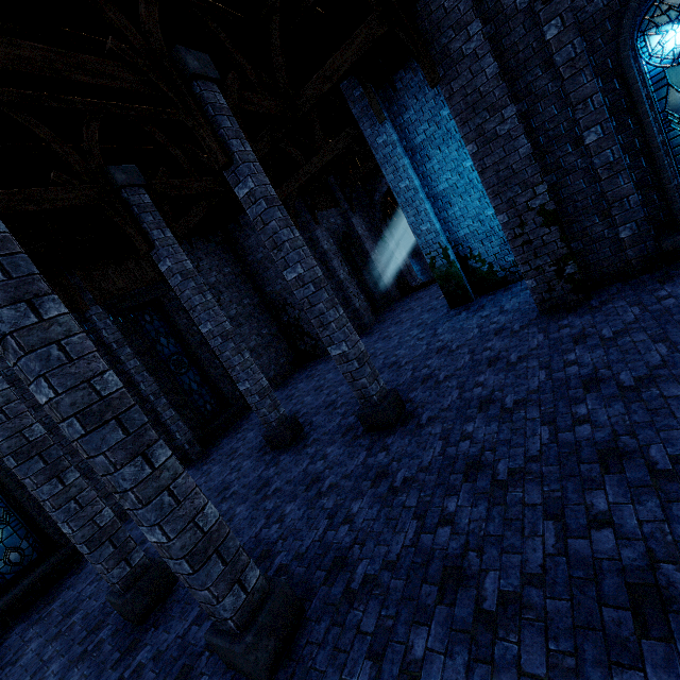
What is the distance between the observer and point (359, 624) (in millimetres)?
3391

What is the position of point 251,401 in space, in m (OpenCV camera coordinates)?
(-2.17, 1.49, 8.31)

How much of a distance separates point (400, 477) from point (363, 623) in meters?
2.00

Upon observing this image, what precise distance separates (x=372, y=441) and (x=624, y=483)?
3.88 meters

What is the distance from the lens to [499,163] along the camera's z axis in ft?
22.2

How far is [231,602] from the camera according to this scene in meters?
3.35

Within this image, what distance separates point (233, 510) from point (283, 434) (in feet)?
6.41

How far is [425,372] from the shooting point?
812 centimetres

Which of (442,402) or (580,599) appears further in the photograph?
(442,402)

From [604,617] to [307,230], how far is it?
1477 centimetres

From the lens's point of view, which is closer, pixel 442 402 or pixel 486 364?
pixel 442 402

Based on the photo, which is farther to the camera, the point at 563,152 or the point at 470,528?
the point at 563,152

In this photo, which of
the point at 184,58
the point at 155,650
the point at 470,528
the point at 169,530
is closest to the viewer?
the point at 169,530

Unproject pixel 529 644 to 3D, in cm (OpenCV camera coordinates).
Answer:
(143, 230, 257)

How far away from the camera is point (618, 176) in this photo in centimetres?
640

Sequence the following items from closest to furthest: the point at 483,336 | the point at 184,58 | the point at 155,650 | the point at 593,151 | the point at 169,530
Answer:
the point at 169,530 < the point at 155,650 < the point at 184,58 < the point at 593,151 < the point at 483,336

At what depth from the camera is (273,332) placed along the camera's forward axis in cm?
1577

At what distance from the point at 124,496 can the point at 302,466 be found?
4262 mm

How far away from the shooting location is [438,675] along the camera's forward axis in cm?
269

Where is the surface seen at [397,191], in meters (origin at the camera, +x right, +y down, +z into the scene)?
(1.86, -4.76, 10.93)

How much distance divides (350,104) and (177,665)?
13062 millimetres

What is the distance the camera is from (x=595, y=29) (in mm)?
5801

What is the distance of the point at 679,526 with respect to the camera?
2748 millimetres
